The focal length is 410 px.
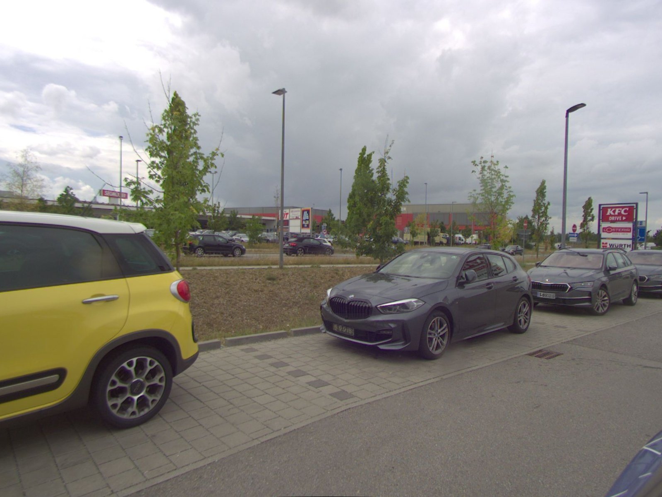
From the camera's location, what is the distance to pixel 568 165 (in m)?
13.7

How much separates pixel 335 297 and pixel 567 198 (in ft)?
37.3

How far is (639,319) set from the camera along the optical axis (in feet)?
28.1

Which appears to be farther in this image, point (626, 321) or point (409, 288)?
point (626, 321)

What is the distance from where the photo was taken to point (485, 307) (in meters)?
6.24

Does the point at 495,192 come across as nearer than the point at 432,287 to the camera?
No

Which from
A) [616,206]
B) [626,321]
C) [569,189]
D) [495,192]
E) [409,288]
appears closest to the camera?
[409,288]

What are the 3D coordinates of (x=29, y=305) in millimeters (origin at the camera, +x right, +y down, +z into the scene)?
(-2021, 364, 2733)

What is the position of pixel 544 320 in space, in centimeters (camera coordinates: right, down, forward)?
(429, 139, 831)

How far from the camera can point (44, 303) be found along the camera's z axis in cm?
280

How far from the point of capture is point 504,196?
61.6 feet

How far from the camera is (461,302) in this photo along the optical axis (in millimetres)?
5858

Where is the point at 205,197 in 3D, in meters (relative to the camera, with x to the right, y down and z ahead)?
(-3.18, -1.25, 10.37)

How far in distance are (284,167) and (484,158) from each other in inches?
353

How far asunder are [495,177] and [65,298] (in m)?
18.2

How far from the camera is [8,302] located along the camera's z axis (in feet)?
8.72

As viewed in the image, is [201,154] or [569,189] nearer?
[201,154]

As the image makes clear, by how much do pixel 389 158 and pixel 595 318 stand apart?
7825 mm

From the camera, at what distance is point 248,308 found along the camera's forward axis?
13238 mm

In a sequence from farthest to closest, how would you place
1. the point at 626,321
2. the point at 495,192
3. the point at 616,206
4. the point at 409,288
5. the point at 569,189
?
the point at 616,206 → the point at 495,192 → the point at 569,189 → the point at 626,321 → the point at 409,288

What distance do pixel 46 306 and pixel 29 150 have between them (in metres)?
36.2

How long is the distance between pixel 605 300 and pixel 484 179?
933cm

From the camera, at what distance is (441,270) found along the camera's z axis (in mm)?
6348
